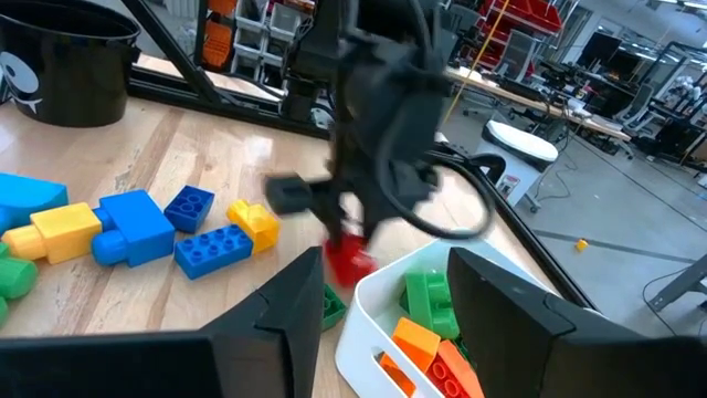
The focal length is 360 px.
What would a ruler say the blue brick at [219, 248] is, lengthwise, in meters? 0.065m
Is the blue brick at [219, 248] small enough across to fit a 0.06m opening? yes
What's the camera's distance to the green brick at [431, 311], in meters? 0.321m
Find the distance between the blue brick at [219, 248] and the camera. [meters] 0.332m
